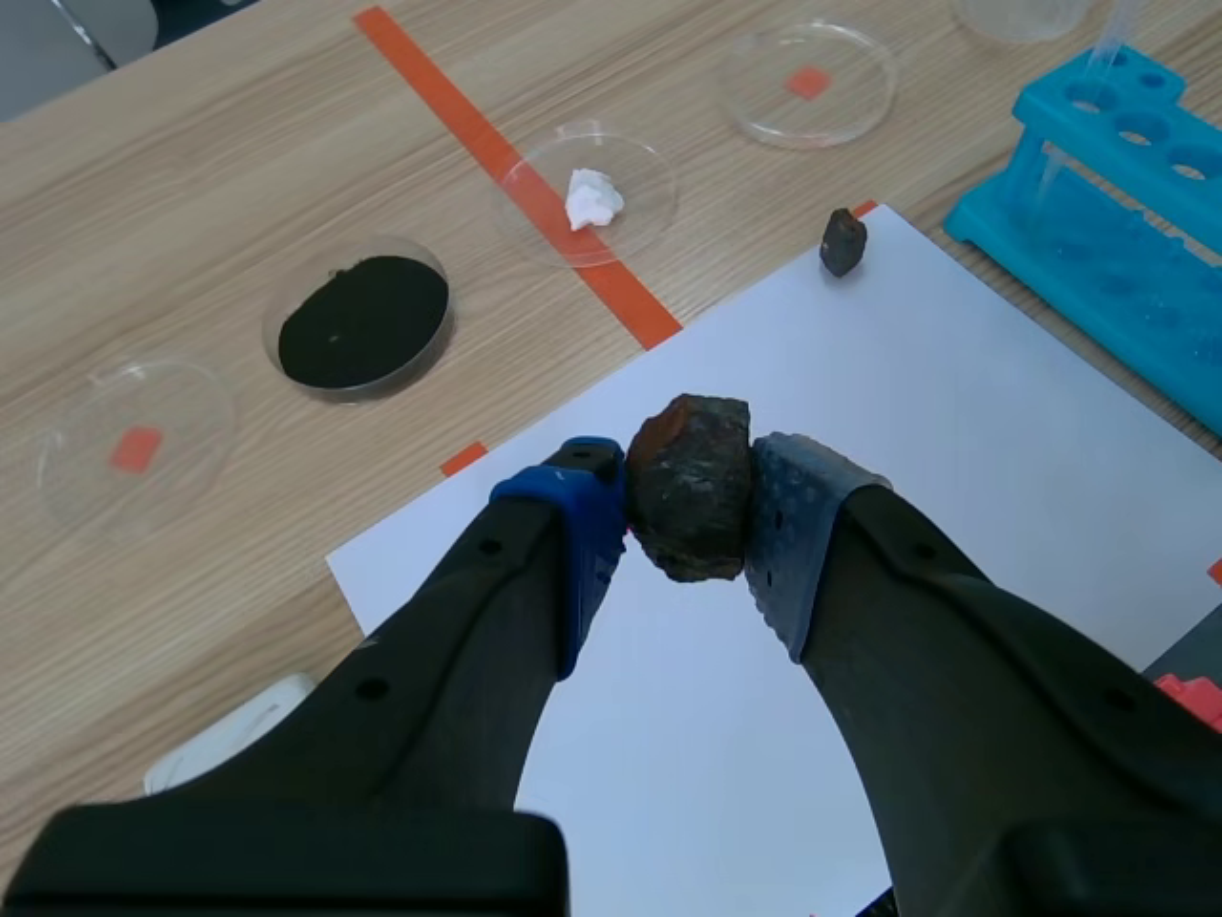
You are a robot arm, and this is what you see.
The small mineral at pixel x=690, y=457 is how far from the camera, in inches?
4.9 inches
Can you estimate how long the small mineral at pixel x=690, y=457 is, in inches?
1.3 inches
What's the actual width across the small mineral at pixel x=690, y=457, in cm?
2.1 centimetres
